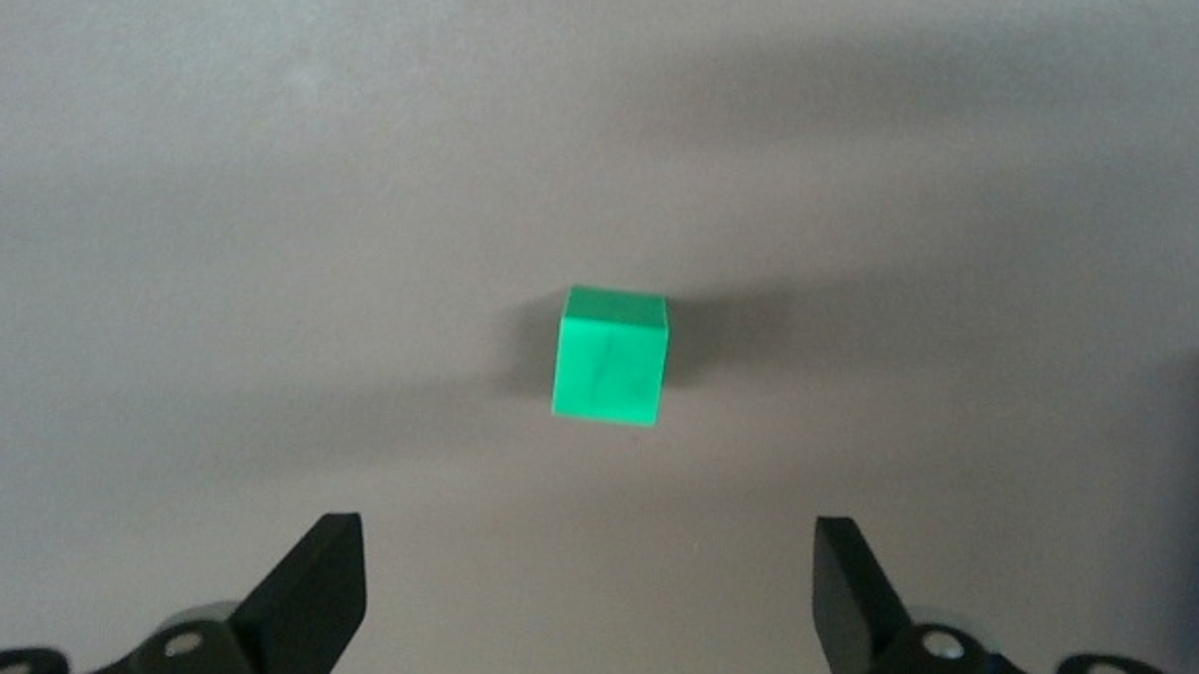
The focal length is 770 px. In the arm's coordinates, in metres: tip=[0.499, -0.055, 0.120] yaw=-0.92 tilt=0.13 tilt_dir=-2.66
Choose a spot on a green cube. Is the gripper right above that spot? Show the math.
Green cube: at (613, 340)
Going straight down, the gripper lands at: (611, 415)
Offset right in the image ≈ 0.001 m
Offset up in the image ≈ 0.024 m
Image right, in the arm's axes = (cos(yaw), sin(yaw)) = (cos(-0.92), sin(-0.92)) = (0.606, -0.796)
Image up, in the arm's axes = (-sin(yaw), cos(yaw)) = (0.796, 0.606)
Move = offset right × image right + offset up × image up = 0.001 × (0.606, -0.796) + 0.024 × (0.796, 0.606) = (0.020, 0.014) m
New position = tip + move = (0.499, -0.055) + (0.020, 0.014) = (0.519, -0.041) m
Length of the move = √(0.020² + 0.014²) = 0.024 m
Lined up (within 0.02 m)? 0.024 ≥ 0.02, so no
